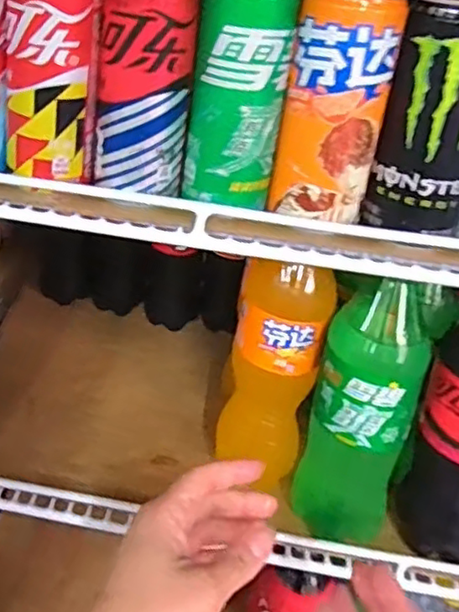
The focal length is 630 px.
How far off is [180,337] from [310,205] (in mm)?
390

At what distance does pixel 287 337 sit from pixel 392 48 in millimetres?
237

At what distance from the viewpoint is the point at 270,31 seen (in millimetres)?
334

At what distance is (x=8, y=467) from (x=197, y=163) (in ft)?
1.146

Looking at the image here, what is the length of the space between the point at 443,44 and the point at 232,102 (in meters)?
0.115

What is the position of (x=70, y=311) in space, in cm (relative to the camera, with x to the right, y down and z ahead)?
(-18.8, 0.0, 74.0)

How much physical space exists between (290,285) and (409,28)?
21.7 centimetres

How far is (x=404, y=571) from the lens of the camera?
0.558 metres

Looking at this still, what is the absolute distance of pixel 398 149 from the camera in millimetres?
369

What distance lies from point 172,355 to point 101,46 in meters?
0.424

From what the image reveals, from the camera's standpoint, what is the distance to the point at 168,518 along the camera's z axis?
0.382 metres

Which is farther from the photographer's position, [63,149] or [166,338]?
[166,338]

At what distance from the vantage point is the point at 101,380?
0.665 m

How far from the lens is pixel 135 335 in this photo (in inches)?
28.74

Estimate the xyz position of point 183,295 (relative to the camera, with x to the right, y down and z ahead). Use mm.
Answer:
(-54, -19, 715)

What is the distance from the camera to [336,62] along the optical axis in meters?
0.333

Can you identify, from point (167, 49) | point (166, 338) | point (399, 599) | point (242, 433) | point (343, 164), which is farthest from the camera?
point (166, 338)

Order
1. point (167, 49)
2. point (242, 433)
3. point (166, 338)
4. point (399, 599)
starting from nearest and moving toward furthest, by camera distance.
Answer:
point (167, 49), point (399, 599), point (242, 433), point (166, 338)

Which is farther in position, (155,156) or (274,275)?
(274,275)

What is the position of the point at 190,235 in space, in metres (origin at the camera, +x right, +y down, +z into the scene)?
(-0.025, -0.046, 0.387)

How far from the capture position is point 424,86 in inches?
13.47

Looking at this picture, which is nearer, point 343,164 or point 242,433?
point 343,164

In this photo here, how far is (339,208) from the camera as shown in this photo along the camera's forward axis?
0.383 m
